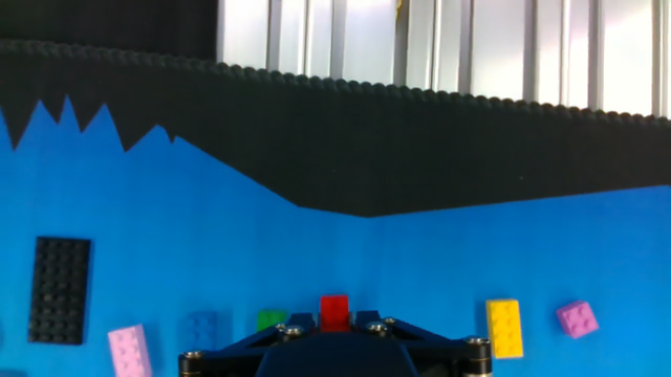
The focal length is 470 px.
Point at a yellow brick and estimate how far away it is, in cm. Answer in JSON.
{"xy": [504, 323], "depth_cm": 28.5}
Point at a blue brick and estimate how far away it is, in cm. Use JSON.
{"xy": [199, 324], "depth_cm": 28.8}
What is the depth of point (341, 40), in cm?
30.9
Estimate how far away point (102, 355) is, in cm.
28.3
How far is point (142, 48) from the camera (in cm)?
30.8
